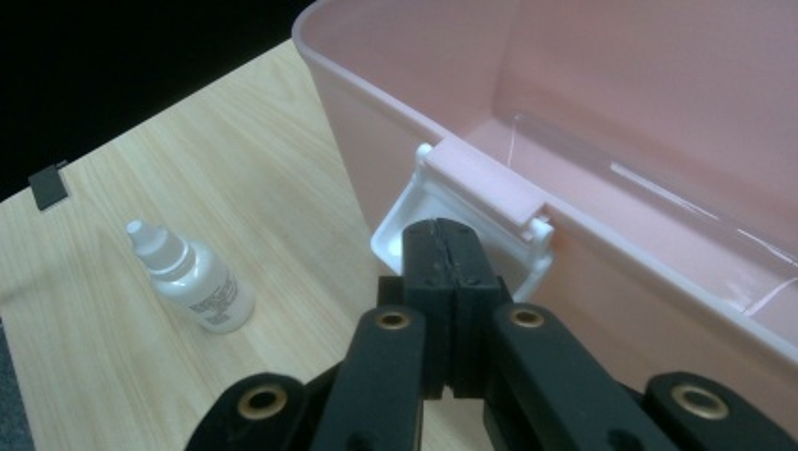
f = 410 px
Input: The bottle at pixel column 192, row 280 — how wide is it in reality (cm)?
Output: approximately 2.9 centimeters
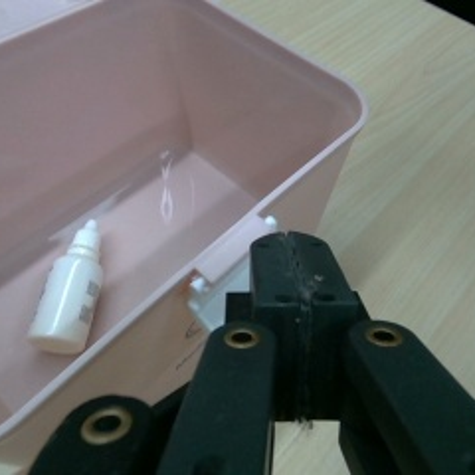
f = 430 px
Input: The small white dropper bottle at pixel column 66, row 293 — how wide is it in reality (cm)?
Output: approximately 3.0 centimeters
